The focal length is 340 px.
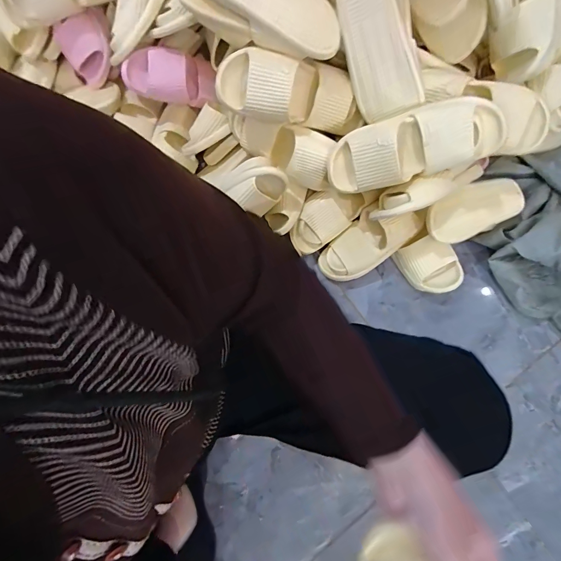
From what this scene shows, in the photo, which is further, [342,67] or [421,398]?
[342,67]

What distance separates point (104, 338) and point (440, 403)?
1.417ft

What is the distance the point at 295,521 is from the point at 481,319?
597 mm

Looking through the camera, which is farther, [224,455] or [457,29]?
[224,455]

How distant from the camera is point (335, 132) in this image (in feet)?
2.170

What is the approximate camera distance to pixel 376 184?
0.601 meters

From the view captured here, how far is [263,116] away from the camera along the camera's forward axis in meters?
0.642

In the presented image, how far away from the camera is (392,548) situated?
0.853 ft

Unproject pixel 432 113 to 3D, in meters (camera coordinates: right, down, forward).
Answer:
(0.249, -0.273, 0.553)

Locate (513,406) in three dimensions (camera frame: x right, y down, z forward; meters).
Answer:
(0.507, 0.274, 0.736)

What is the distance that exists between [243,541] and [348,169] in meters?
0.766

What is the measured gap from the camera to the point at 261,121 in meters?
0.652

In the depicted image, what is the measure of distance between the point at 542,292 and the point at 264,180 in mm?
664

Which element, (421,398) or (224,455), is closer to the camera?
(421,398)

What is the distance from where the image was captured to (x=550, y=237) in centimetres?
66.8

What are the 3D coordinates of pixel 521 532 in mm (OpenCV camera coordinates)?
(502, 526, 706)

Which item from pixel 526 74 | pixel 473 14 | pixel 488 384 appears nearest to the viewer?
pixel 488 384

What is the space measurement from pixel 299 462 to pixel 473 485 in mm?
376

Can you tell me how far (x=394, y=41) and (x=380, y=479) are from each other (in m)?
0.640

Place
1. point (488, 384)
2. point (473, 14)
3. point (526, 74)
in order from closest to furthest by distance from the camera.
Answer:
point (488, 384) → point (473, 14) → point (526, 74)

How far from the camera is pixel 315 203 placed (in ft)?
2.343

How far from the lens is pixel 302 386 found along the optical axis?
335 millimetres

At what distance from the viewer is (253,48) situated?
57.1cm
